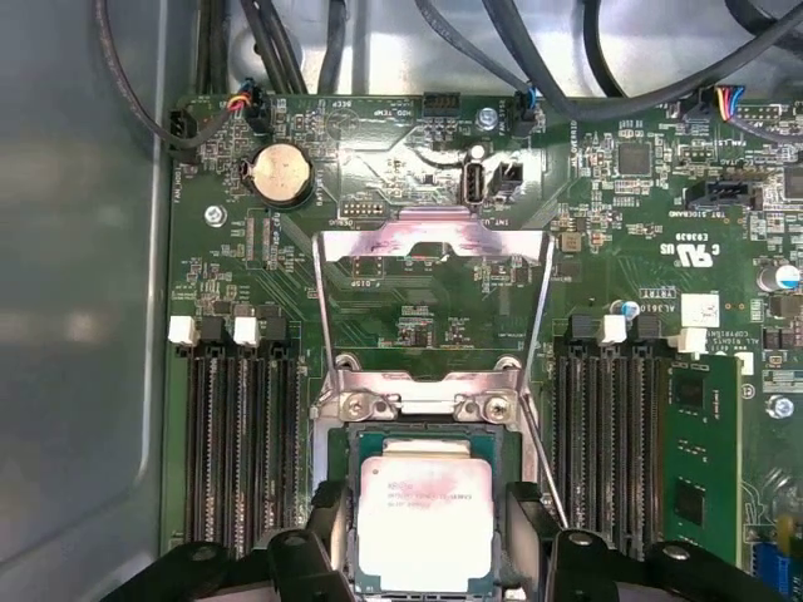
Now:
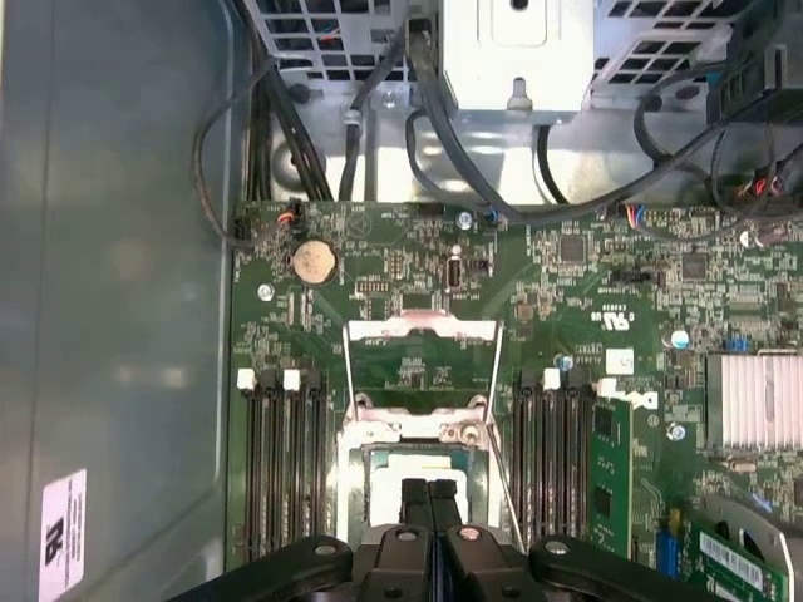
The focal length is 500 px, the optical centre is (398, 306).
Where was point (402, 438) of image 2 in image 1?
[401, 414]
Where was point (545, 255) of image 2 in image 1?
[596, 165]
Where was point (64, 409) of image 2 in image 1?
out of view
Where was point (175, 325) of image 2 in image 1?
[55, 232]
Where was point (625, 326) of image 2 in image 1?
[707, 262]
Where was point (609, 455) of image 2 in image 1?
[698, 437]
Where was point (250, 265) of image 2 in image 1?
[195, 180]
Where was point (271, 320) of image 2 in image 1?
[223, 254]
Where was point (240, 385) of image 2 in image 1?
[173, 339]
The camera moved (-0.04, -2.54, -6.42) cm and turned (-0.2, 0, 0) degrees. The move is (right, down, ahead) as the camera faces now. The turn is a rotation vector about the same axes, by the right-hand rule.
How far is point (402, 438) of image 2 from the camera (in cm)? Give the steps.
Same point in image 1: (401, 414)
Lens distortion: small
Without the rotation = (401, 414) rotated by (0.2, 0, 0) degrees = (401, 412)
Disparity in y = 412 - 438 = -26 px
Pixels from centre = 412 - 306 = 106 px
Depth = (focal length · move down - pixels from centre · move ahead) / disparity = (500 · (-2.54) - 106 · (-6.42)) / (-26) = (-1270 - (-680.52)) / (-26) = -589.48 / (-26) = 22.7 cm
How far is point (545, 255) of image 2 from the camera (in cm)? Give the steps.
Same point in image 1: (596, 165)
Lens distortion: small
Without the rotation = (596, 165) rotated by (0.2, 0, 0) degrees = (596, 163)
Disparity in y = 163 - 255 = -92 px
Pixels from centre = 163 - 306 = -143 px
Depth = (focal length · move down - pixels from centre · move ahead) / disparity = (500 · (-2.54) - (-143) · (-6.42)) / (-92) = (-1270 - 918.06) / (-92) = -2188.06 / (-92) = 23.8 cm
